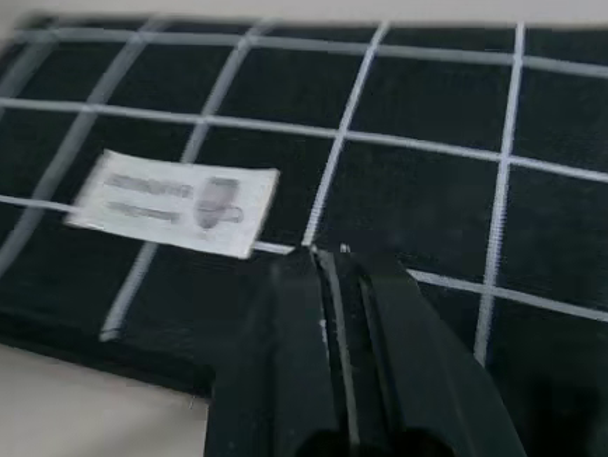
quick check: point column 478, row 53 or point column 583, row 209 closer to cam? Point column 583, row 209.
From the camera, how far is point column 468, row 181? 134 millimetres.
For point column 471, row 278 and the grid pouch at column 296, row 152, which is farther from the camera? The grid pouch at column 296, row 152.
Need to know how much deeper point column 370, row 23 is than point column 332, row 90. 30 millimetres.
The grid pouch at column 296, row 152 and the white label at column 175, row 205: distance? 37 millimetres.
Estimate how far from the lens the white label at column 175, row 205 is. 152 millimetres.
